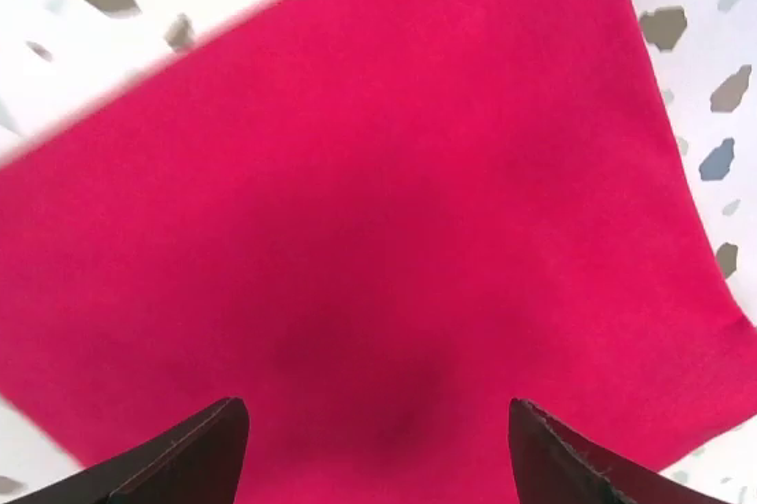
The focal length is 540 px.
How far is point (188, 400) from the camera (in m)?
0.193
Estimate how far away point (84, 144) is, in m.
0.168
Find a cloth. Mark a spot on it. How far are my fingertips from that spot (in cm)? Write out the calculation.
Where the fingertips would meet: pixel (375, 409), depth ≈ 14.8 cm
Cloth: pixel (398, 228), depth ≈ 18.7 cm
Forward = object depth − fingertip depth = 18.7 − 14.8 = 3.9 cm
Right of the fingertips ≈ 0.6 cm
Down from the fingertips ≈ -5.7 cm
Distance = √(forward² + right² + down²) = √(3.9² + 0.6² + (-5.7)²) = 6.9 cm
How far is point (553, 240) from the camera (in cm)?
19.6
